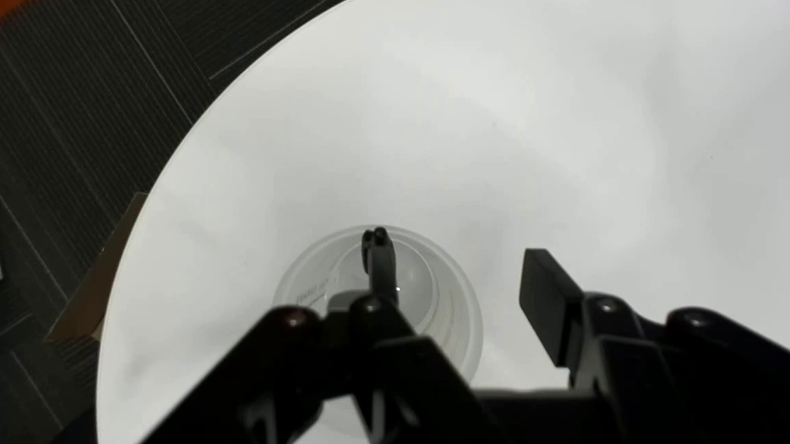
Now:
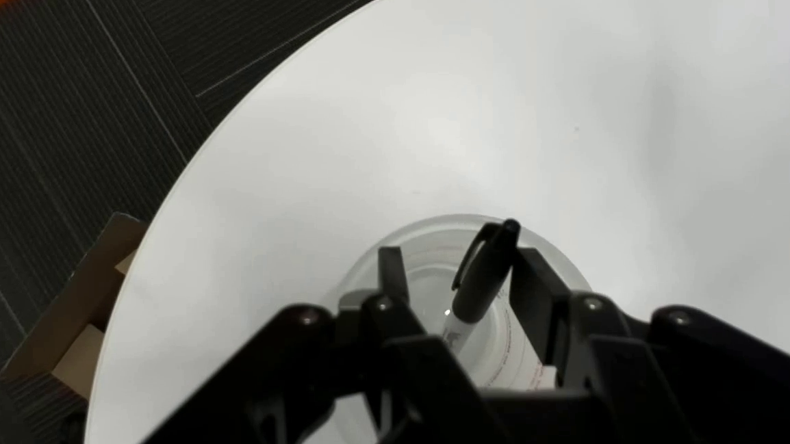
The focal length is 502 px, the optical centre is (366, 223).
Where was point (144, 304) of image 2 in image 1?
[138, 280]
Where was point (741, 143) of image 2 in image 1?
[642, 133]
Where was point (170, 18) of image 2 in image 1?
[182, 3]
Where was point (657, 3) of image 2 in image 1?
[567, 9]
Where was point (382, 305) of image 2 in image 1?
on the gripper
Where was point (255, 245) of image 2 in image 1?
[225, 230]
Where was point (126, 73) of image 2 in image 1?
[144, 58]
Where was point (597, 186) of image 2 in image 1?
[513, 174]
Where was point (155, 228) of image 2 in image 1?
[143, 218]
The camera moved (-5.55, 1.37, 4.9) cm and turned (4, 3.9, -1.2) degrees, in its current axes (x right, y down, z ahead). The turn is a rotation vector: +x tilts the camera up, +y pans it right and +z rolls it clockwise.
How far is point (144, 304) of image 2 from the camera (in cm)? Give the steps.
In image 1: (138, 280)
Lens distortion: small
With the camera's turn undone = (138, 280) rotated by (-4, -3.9, 1.2) degrees = (91, 313)
Parallax in x = 91 − 144 = -53 px
Pixels from centre = 91 − 366 = -275 px
Depth = (focal length × move right − pixels from centre × move ahead) ÷ parallax = (502 × (-5.55) − (-275) × 4.9) ÷ (-53) = (-2786.1 − (-1347.5)) ÷ (-53) = -1438.6 ÷ (-53) = 27.1 cm
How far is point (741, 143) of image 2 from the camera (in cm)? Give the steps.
In image 1: (642, 133)
Lens distortion: small
With the camera's turn undone = (642, 133) rotated by (-4, -3.9, 1.2) degrees = (598, 176)
Parallax in x = 598 − 741 = -143 px
Pixels from centre = 598 − 366 = 232 px
Depth = (focal length × move right − pixels from centre × move ahead) ÷ parallax = (502 × (-5.55) − 232 × 4.9) ÷ (-143) = (-2786.1 − 1136.8) ÷ (-143) = -3922.9 ÷ (-143) = 27.4 cm
